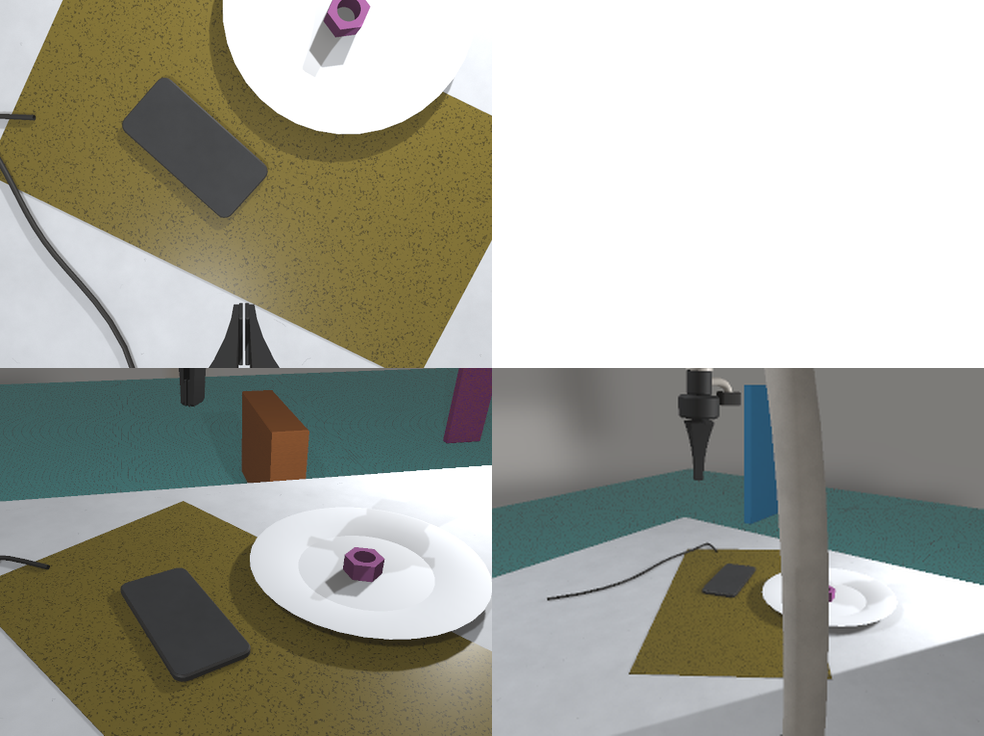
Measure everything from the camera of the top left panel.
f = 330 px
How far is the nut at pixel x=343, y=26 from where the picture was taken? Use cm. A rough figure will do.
About 34 cm.
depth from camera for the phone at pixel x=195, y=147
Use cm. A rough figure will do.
37 cm.
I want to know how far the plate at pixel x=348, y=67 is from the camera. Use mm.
That's 364 mm.
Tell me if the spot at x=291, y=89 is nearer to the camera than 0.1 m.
No.
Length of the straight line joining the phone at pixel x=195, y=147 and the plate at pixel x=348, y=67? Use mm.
Roughly 191 mm.
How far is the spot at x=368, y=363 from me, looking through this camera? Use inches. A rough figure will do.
Looks like 15 in.
